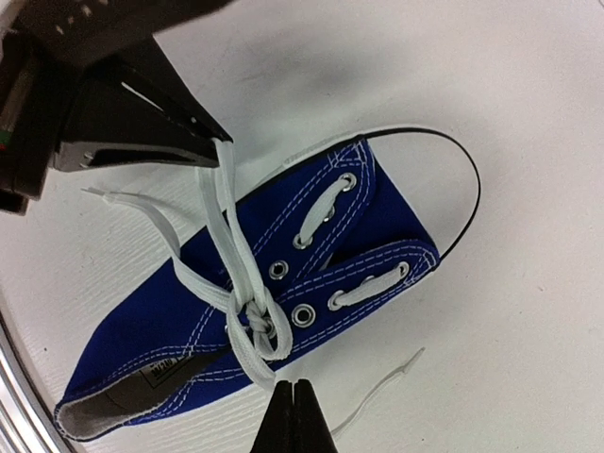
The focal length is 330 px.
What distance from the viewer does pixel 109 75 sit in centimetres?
9.1

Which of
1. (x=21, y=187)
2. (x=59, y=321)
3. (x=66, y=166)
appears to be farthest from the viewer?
(x=59, y=321)

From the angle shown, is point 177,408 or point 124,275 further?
point 124,275

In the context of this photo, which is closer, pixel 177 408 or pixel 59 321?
pixel 177 408

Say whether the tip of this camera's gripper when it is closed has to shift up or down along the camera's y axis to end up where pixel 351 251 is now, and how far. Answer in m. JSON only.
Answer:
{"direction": "up", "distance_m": 0.040}

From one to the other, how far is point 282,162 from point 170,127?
0.09 meters

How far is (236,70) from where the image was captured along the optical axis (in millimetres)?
191

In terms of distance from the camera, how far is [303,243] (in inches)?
5.74

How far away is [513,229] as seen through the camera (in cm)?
18.8

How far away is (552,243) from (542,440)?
0.566 ft

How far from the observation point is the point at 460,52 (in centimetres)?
19.5

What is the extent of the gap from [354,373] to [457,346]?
0.07m

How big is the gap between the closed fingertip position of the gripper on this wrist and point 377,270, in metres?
0.06

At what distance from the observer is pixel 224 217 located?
0.15 meters

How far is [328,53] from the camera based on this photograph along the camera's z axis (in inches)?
7.58

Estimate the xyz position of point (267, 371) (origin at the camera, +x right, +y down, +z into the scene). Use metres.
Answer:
(-0.011, 0.059, 0.123)

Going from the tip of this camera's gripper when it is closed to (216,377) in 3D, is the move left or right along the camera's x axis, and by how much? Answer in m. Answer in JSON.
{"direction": "left", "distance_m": 0.035}

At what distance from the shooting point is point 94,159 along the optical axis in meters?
0.12

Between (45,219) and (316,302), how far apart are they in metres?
0.20

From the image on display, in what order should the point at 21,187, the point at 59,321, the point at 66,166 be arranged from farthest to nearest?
the point at 59,321, the point at 66,166, the point at 21,187

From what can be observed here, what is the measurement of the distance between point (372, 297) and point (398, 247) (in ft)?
0.08

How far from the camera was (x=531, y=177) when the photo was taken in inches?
7.50

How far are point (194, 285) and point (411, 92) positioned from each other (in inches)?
6.89

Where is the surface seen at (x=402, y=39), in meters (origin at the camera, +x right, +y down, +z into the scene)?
(0.075, -0.132, 0.194)

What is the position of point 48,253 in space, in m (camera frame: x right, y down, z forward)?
(-0.175, 0.019, 0.184)

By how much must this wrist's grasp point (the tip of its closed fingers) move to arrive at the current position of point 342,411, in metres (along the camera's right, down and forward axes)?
(0.027, 0.065, 0.088)

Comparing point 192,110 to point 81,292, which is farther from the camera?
point 81,292
